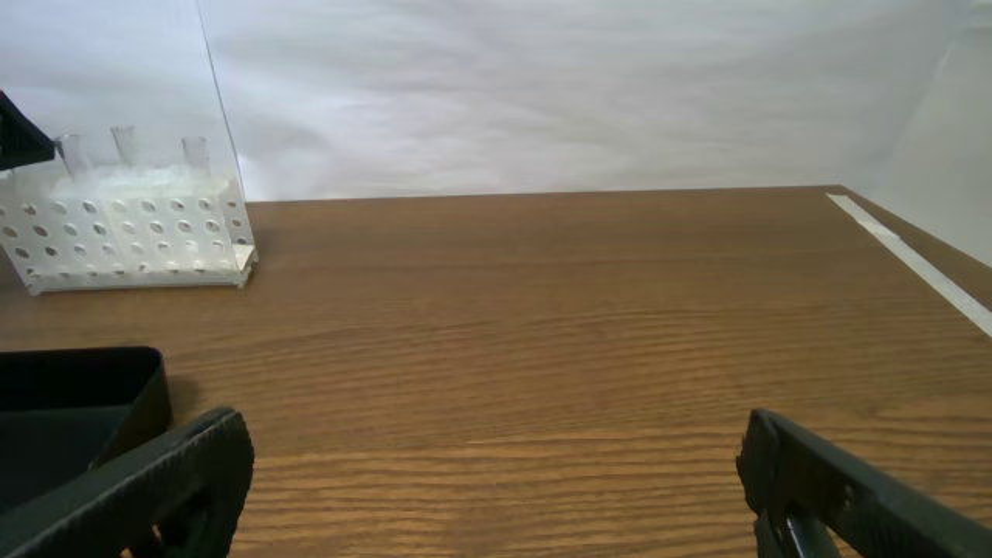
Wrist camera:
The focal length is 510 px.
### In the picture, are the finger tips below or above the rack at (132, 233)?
Below.

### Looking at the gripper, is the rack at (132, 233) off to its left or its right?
Left.

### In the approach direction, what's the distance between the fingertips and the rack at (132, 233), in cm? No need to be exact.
28cm.

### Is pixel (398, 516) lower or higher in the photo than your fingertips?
Lower.

